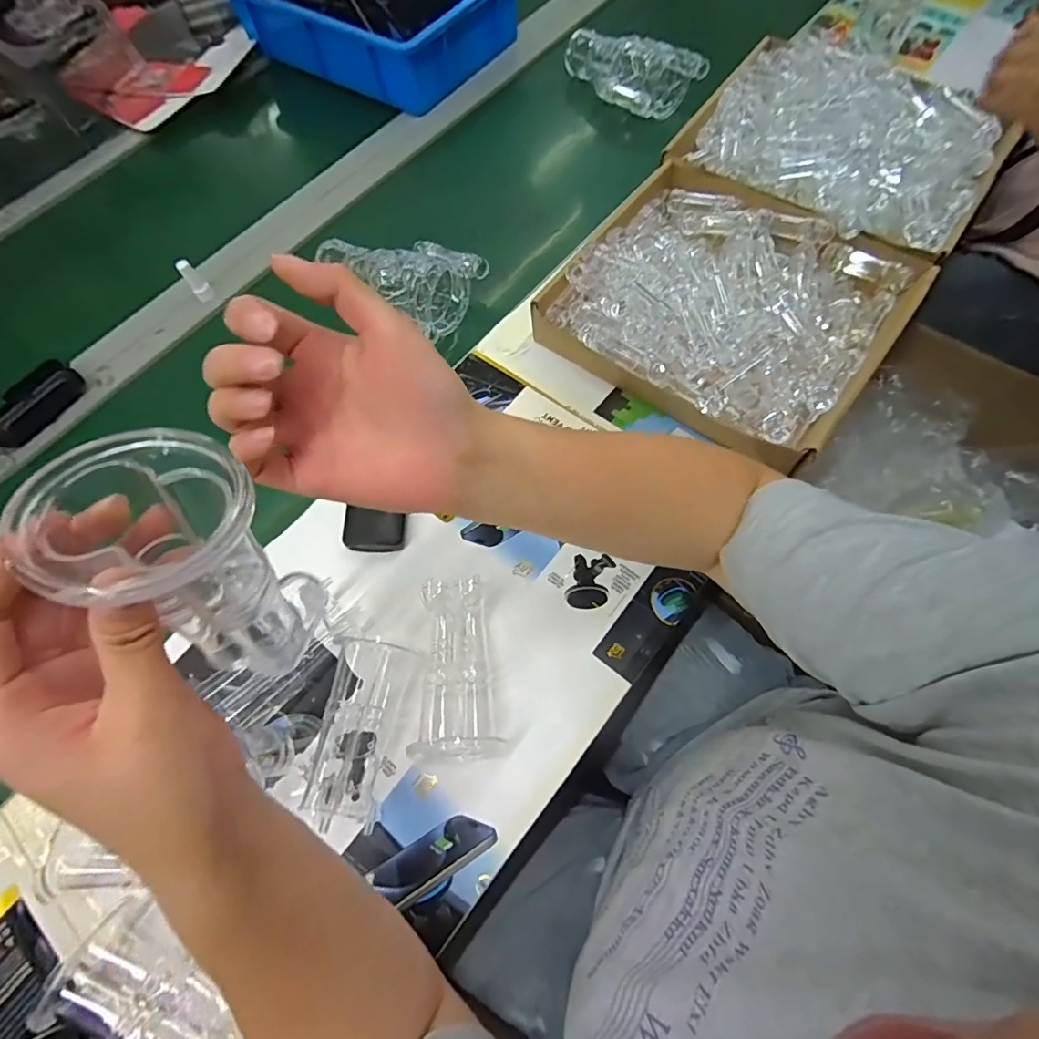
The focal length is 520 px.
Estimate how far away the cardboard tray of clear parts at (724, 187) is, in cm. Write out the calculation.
Edges: (597, 227), (869, 380)
True size ≈ 32.1 cm
Size in the image = √((869 - 597)² + (380 - 227)²) = 312 px
Distance = focal length × true size / size in the image = 520 × 32.1 / 312 = 53.5 cm
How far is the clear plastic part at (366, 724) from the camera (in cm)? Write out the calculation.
Edges: (373, 638), (326, 834)
True size ≈ 15.4 cm
Size in the image = √((373 - 326)² + (834 - 638)²) = 202 px
Distance = focal length × true size / size in the image = 520 × 15.4 / 202 = 39.6 cm
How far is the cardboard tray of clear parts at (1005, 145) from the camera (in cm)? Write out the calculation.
Edges: (731, 73), (999, 170)
True size ≈ 32.8 cm
Size in the image = √((999 - 731)² + (170 - 73)²) = 285 px
Distance = focal length × true size / size in the image = 520 × 32.8 / 285 = 59.8 cm
